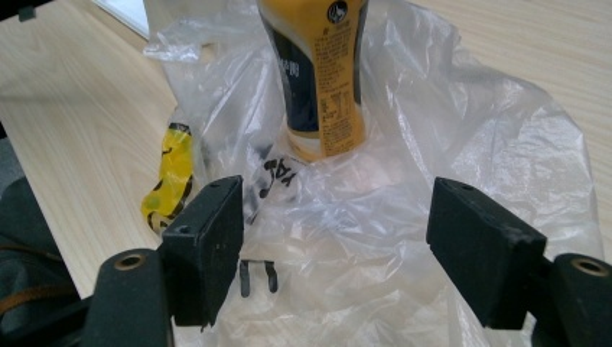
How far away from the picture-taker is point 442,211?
0.088 meters

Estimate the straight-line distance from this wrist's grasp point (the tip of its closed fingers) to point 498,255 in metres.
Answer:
0.057

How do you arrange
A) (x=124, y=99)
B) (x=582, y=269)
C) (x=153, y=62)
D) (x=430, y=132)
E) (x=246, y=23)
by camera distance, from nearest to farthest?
(x=582, y=269) → (x=430, y=132) → (x=246, y=23) → (x=124, y=99) → (x=153, y=62)

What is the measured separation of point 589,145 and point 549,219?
11.8 centimetres

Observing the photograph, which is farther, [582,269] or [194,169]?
[194,169]

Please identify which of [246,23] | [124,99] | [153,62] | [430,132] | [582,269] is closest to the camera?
[582,269]

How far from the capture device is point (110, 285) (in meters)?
0.057

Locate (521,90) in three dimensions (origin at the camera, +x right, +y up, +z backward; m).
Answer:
(0.125, 0.048, -0.179)

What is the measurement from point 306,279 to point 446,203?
4.43 inches

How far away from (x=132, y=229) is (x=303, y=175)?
132 mm

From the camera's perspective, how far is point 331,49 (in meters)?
0.168

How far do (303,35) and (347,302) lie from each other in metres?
0.143

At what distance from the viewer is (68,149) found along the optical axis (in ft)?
0.939

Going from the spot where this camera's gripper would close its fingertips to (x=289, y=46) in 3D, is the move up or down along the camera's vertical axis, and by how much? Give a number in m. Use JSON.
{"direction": "up", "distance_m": 0.077}

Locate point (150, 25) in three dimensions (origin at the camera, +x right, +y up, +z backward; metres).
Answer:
(-0.163, 0.158, -0.330)

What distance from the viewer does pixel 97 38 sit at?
40.7cm

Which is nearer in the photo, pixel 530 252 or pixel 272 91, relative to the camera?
pixel 530 252

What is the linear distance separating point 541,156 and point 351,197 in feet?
0.336

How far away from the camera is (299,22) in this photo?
15.3 cm

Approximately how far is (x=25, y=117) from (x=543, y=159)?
0.449 m

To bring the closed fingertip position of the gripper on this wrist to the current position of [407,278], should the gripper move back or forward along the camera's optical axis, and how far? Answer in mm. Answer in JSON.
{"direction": "forward", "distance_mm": 54}

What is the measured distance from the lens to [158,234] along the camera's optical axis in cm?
20.9

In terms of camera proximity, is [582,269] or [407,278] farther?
[407,278]

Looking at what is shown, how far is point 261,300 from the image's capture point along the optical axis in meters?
0.181

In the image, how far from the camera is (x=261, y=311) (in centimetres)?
17.9

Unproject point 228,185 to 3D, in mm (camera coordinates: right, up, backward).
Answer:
(-22, -3, -90)

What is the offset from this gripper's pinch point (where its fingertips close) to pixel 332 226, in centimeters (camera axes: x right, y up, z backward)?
(0.7, -2.1, -6.8)
